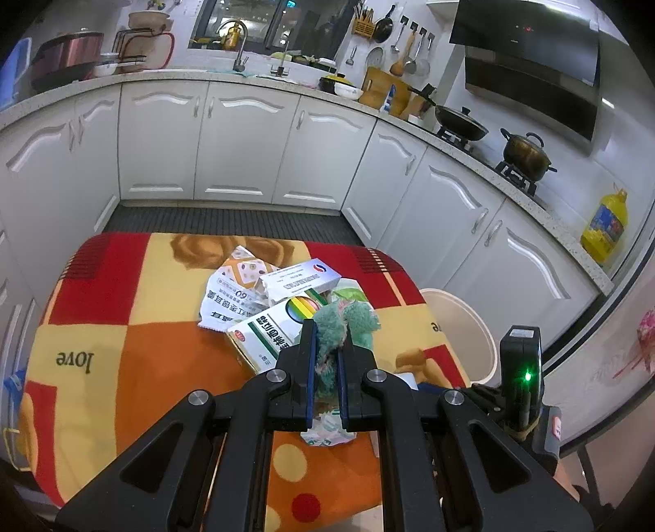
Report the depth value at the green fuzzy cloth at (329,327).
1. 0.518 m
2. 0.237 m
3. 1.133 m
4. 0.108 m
4
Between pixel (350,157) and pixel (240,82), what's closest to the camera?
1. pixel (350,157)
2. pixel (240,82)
2
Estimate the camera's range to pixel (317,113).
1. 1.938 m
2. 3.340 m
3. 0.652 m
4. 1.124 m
4
